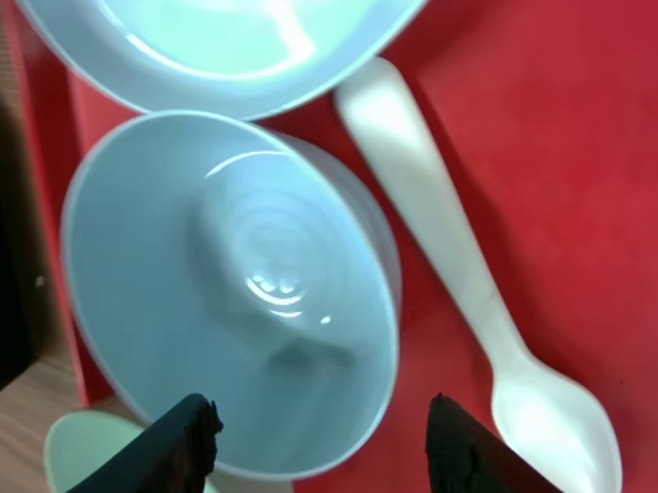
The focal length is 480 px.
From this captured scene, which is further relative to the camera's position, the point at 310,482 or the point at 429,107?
the point at 310,482

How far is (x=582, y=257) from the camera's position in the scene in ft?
0.46

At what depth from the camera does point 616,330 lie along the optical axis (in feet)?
0.47

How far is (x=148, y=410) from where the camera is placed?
0.17m

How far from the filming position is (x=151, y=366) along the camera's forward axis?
0.599 ft

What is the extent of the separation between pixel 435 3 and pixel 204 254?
12.4 cm

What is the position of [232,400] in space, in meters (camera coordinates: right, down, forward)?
(-0.038, 0.060, 0.184)

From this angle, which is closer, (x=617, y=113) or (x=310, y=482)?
(x=617, y=113)

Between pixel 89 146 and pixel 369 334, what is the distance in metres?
0.15

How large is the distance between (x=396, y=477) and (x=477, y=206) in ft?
0.39

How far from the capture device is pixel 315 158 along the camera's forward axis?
0.13m

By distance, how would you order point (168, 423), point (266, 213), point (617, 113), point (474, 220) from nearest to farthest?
point (168, 423), point (617, 113), point (474, 220), point (266, 213)

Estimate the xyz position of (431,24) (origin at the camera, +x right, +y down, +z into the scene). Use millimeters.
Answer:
(30, -64, 137)

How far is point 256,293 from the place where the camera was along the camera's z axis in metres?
0.19

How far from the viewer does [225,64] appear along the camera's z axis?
0.527ft

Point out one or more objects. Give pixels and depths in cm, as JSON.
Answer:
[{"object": "light blue bowl", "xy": [228, 280], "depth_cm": 19.4}, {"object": "white spoon", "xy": [469, 295], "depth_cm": 14.8}]

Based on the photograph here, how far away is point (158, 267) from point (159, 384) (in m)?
0.04

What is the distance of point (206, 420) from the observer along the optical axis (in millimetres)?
93
